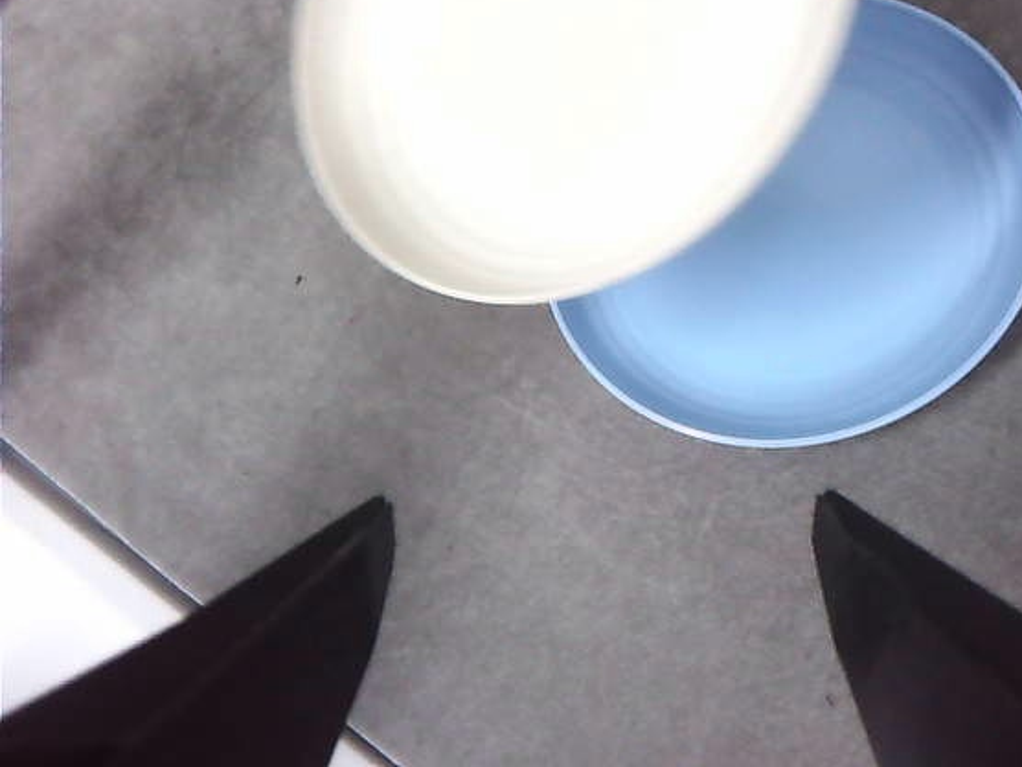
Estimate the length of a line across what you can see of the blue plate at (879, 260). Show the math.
Actual size ~ 18.2 cm
Edges: (671, 427), (1013, 85)
Apparent size = sqrt((1013 - 671)**2 + (427 - 85)**2) = 484 px
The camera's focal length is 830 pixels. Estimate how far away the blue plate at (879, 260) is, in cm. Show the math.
Depth = focal length * actual size / apparent size = 830 * 18.2 / 484 = 31.2 cm
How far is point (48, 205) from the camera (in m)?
0.507
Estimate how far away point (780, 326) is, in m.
0.335
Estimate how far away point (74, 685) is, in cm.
7.5
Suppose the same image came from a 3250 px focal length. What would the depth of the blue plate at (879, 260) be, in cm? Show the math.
Depth = focal length * actual size / apparent size = 3250 * 18.2 / 484 = 122.2 cm
